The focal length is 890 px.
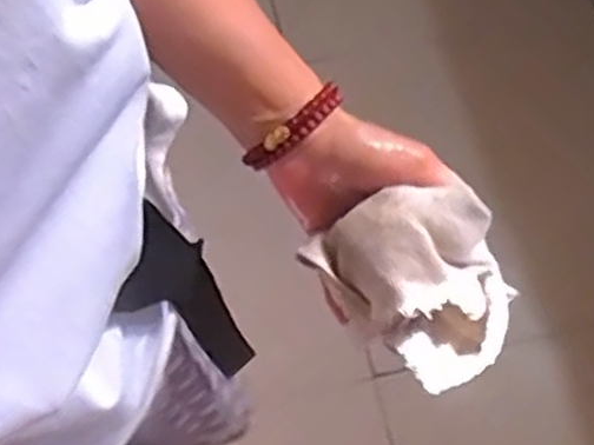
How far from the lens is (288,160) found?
523mm

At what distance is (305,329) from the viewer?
144.3 cm

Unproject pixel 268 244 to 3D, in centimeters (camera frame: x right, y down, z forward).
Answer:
(-4.7, 3.6, 146.6)

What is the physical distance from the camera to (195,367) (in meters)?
0.695

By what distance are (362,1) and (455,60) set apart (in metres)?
0.225

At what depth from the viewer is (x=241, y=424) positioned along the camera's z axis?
0.908 metres

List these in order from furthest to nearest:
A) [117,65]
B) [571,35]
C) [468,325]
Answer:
[571,35]
[468,325]
[117,65]

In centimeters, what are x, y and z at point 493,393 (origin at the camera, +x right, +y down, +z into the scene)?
(32.6, 28.5, 146.4)

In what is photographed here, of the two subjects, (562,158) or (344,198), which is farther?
(562,158)

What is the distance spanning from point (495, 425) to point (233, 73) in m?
1.086

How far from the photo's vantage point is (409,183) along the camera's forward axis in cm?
51.4

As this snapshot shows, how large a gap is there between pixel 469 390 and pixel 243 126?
1.041m

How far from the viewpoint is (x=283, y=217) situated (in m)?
1.454

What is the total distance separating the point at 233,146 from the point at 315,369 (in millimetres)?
384

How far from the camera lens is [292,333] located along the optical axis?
1.443 m

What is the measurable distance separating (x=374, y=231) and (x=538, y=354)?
108.1 cm

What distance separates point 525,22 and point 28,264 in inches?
61.54

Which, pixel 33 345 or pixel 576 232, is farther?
pixel 576 232

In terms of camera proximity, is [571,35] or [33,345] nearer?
[33,345]

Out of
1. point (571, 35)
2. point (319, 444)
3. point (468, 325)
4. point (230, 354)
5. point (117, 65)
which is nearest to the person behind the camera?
point (117, 65)

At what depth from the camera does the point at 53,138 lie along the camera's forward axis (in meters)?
0.314

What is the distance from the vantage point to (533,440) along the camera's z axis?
143.3 centimetres

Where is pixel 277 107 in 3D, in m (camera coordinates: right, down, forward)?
(-0.011, -0.066, 0.511)
